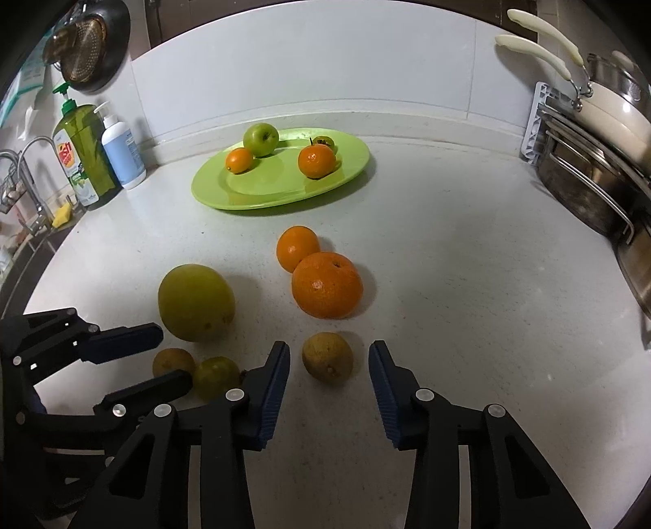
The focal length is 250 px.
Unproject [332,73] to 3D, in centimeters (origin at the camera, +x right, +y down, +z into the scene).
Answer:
(0.5, -31.9, 28.9)

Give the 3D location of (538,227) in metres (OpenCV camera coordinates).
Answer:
(0.242, -0.060, 0.209)

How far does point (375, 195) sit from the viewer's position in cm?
24.4

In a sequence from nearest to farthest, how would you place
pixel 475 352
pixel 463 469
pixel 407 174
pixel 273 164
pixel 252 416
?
pixel 252 416 < pixel 463 469 < pixel 475 352 < pixel 407 174 < pixel 273 164

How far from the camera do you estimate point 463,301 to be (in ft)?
0.52

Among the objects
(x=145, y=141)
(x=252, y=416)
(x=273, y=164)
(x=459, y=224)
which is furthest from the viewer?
(x=145, y=141)

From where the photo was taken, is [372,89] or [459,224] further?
[372,89]

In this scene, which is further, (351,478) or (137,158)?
(137,158)

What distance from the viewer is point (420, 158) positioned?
1.001 feet

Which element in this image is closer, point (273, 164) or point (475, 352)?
point (475, 352)

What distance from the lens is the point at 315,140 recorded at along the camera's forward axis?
278 mm

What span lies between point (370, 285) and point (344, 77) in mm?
340

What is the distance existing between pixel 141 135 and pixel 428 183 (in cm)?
54.2

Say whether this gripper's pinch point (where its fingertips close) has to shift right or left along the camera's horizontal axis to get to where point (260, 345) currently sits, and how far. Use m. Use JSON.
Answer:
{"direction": "left", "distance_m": 0.044}

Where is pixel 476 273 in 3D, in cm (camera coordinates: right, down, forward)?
(11.7, -0.5, 17.4)

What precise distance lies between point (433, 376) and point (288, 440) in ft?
0.29

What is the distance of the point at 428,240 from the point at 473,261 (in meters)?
0.04

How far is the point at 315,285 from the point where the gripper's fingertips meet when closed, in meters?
0.04

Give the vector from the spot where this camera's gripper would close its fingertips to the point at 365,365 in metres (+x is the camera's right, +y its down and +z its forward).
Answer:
(0.020, 0.013, 0.009)

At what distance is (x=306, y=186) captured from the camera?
24.4cm

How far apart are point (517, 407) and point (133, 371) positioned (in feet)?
0.87

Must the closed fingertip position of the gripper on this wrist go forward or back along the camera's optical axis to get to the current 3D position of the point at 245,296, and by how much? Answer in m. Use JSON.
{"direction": "forward", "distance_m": 0.045}

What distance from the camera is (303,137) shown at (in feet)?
1.09

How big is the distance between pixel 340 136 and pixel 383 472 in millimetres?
369

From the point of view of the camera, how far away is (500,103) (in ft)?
0.92

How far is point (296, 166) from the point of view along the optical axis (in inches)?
11.31

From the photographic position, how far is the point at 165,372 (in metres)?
0.11
